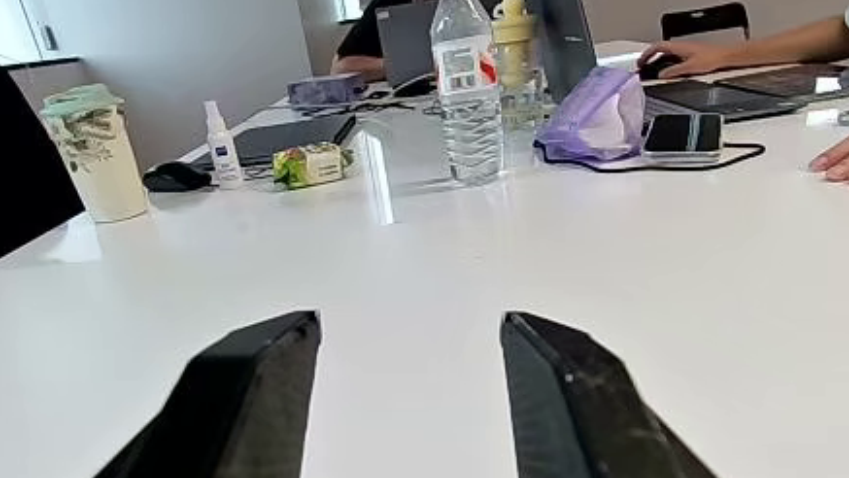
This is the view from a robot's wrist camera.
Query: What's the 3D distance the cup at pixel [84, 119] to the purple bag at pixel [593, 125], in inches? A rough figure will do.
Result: 22
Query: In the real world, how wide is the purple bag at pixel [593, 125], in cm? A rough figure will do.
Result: 10
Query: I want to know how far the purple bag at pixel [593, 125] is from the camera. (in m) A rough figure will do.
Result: 0.64
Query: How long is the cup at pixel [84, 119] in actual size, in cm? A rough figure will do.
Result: 15
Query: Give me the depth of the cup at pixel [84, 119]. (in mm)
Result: 652
